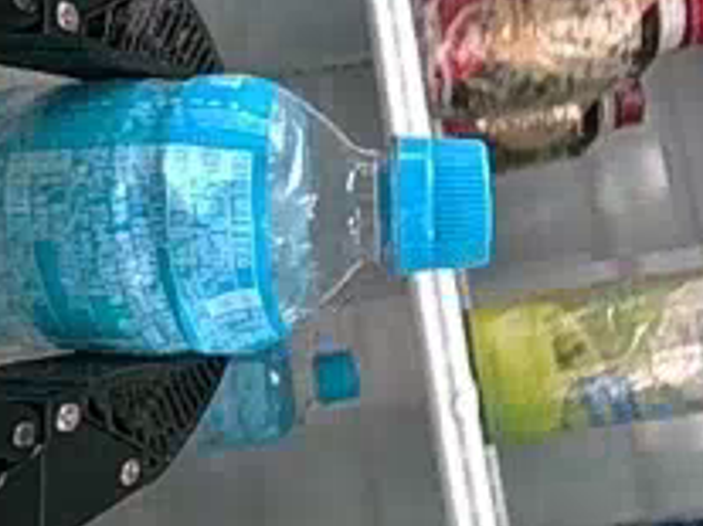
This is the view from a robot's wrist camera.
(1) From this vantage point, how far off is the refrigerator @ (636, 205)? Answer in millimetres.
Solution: 585 mm
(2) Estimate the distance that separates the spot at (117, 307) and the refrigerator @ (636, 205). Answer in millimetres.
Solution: 512 mm
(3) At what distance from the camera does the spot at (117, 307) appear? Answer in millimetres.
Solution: 163 mm
